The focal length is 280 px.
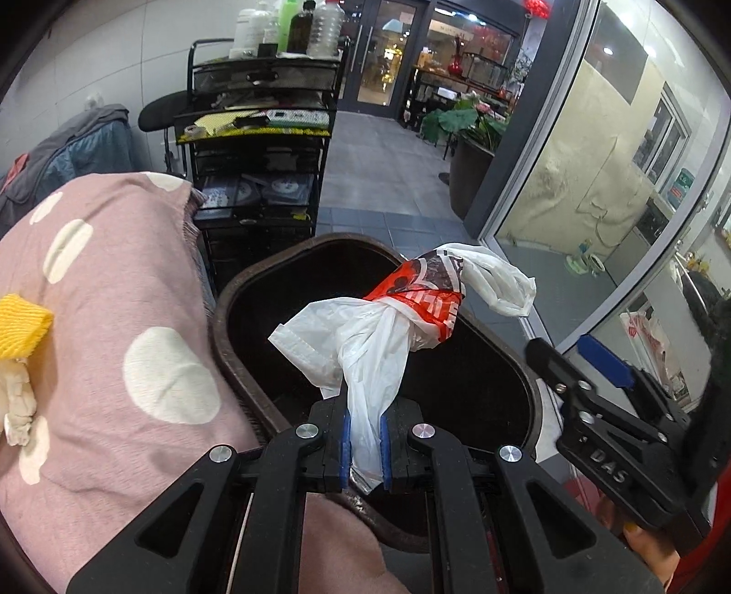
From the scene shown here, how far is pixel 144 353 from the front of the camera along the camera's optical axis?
12.5cm

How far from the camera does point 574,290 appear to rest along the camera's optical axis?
4.481ft

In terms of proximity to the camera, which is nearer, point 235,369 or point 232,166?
point 235,369

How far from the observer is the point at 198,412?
12.7cm

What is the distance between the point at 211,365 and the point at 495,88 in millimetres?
4731

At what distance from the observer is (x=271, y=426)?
168 mm

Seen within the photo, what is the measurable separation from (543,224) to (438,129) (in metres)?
0.930

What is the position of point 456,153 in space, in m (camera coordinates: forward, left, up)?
(1.682, -0.622, 1.071)

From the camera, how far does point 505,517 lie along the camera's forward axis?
4.7 cm

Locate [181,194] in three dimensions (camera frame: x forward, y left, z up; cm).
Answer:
(29.7, 25.1, 15.1)

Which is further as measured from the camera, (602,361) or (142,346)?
(602,361)

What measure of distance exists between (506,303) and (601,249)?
2.426 metres

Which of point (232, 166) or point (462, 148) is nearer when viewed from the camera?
point (232, 166)

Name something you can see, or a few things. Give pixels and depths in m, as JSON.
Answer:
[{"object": "bag", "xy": [389, 334], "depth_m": 0.109}, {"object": "bin", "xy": [238, 293], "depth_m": 0.227}]

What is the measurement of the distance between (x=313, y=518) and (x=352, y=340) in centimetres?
9.6

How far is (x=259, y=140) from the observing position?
1.809 ft

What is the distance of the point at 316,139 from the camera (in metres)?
0.583

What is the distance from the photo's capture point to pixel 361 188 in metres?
1.910
